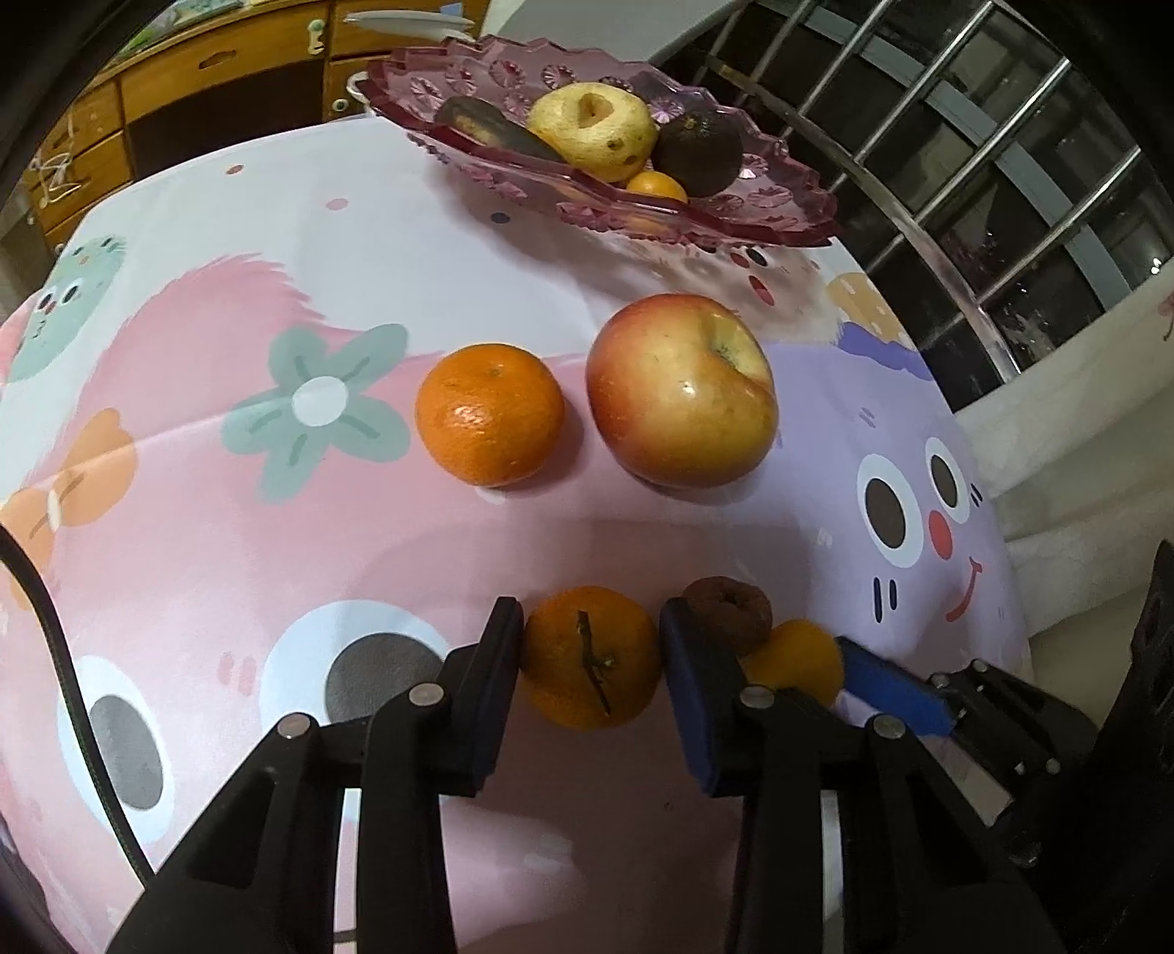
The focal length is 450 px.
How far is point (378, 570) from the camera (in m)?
0.13
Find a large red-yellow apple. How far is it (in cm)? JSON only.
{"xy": [682, 390], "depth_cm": 11.5}
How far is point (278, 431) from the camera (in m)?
0.13
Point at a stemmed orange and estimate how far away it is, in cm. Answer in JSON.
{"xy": [591, 661], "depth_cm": 10.2}
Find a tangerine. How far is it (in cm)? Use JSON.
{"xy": [489, 415], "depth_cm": 11.8}
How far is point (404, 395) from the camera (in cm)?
14.8
